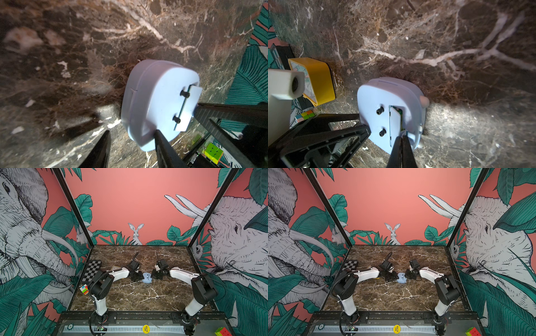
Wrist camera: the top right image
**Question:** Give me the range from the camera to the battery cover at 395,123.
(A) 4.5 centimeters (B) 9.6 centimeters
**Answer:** (B)

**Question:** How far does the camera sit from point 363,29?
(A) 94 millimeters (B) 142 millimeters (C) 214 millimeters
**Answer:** (B)

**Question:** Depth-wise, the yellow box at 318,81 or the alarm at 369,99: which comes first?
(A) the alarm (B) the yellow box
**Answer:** (A)

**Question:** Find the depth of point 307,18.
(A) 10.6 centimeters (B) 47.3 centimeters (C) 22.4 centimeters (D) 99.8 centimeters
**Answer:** (C)

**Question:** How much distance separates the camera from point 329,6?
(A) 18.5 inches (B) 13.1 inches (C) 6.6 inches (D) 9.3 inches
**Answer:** (C)

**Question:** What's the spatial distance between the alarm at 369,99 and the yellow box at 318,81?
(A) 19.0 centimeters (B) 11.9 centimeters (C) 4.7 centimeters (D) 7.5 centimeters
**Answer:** (A)

